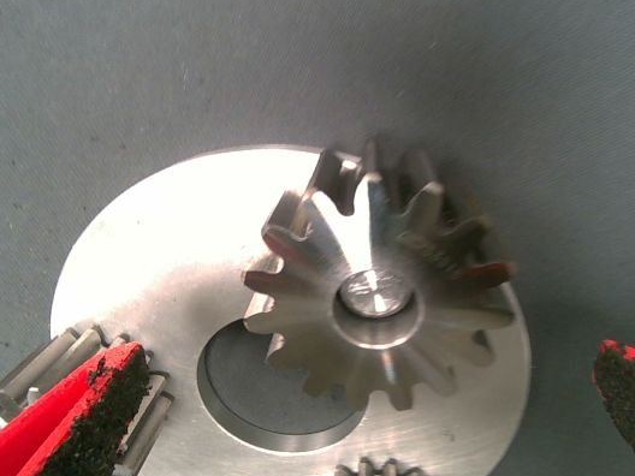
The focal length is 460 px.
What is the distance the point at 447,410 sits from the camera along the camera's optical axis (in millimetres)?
127

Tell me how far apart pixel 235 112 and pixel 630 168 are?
0.305 ft

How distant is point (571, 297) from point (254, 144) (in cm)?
9.0

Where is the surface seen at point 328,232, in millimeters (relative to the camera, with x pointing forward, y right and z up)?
(77, 2, 1)

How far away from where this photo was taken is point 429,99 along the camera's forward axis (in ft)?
0.33

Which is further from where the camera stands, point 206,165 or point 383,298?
point 206,165

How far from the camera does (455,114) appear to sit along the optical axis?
103 mm

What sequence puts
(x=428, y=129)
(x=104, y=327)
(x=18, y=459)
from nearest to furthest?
1. (x=18, y=459)
2. (x=428, y=129)
3. (x=104, y=327)

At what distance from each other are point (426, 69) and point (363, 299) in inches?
2.07

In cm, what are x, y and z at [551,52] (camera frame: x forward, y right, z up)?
(9.6, 5.0, 4.0)

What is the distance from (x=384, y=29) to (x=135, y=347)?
0.275 ft

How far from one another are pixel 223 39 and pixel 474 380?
0.11 metres

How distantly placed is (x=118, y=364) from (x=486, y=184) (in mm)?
88

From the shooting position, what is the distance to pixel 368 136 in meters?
0.11

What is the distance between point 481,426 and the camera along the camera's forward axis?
12.9 centimetres

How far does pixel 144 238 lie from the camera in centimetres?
11.4

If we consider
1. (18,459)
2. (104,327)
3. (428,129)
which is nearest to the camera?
(18,459)

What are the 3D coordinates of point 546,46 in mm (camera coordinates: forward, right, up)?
(96, 49, 41)

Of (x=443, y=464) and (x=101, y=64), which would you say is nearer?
(x=101, y=64)

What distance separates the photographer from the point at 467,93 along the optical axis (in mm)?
101

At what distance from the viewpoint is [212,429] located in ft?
0.44

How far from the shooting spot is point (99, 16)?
102mm

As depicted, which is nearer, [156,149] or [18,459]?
[18,459]
